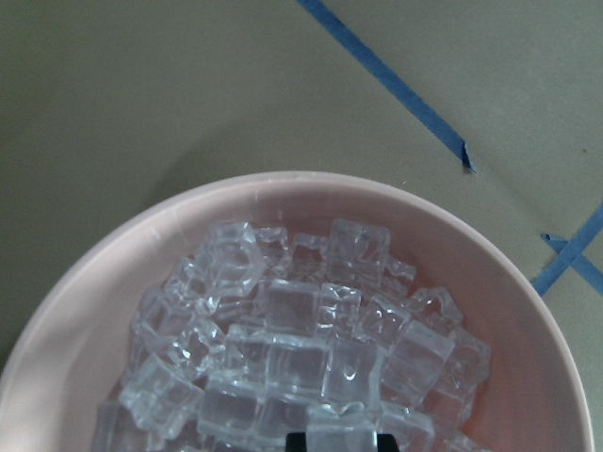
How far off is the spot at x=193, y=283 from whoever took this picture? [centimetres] Roughly 18 cm.
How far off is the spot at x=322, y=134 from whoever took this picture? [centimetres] Roughly 25 cm.
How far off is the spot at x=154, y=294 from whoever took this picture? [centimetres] Roughly 19 cm.
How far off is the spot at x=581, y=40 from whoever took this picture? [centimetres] Roughly 26 cm.
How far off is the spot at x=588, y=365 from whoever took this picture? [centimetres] Roughly 25 cm.
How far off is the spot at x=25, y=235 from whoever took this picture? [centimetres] Roughly 24 cm.
